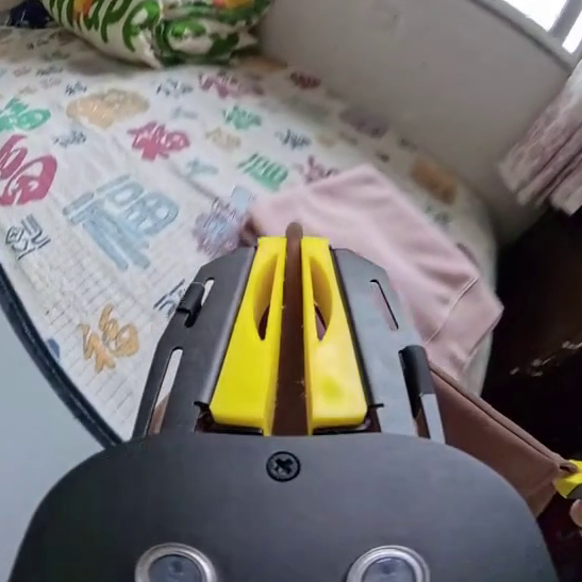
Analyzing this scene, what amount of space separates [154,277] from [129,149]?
0.263m

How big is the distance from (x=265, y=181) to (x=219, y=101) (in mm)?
300

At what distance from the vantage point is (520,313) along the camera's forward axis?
0.557 meters

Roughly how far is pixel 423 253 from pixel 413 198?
290 mm

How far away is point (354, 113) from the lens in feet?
2.599

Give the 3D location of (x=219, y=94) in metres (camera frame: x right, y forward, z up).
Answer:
(-0.181, 0.622, 0.482)

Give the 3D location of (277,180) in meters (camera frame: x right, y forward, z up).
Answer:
(-0.025, 0.517, 0.200)

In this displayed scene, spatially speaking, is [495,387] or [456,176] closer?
[495,387]

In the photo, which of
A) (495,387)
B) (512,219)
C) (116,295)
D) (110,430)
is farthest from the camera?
(512,219)

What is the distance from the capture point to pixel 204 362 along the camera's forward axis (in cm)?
7.6

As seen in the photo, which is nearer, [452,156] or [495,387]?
[495,387]

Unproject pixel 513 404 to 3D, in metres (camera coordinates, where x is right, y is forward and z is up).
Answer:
(0.410, 0.458, -0.233)

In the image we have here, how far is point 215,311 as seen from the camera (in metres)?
0.087

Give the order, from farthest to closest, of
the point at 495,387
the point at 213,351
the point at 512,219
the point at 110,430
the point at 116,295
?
1. the point at 512,219
2. the point at 495,387
3. the point at 116,295
4. the point at 110,430
5. the point at 213,351

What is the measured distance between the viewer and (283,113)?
669mm

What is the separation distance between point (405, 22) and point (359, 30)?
0.150 metres

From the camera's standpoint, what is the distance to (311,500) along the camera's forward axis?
0.048m

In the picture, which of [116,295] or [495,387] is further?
[495,387]

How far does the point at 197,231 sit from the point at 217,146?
0.726 ft

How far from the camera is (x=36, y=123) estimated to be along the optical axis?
1.238ft

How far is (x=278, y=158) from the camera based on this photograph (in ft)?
1.822

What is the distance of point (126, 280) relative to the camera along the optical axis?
327 millimetres

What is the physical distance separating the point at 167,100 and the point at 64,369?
584mm
